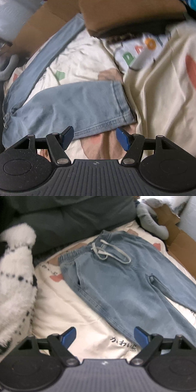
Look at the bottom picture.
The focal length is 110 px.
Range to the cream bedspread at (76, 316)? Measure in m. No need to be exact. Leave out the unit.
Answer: 0.31
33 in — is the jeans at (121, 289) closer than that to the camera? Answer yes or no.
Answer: yes
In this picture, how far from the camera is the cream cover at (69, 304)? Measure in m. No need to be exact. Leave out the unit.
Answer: 0.33
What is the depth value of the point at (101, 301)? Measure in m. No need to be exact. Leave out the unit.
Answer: 0.33
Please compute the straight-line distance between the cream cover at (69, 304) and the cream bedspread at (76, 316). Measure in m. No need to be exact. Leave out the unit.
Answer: 0.04
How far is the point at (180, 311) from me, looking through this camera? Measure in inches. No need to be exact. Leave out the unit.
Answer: 16
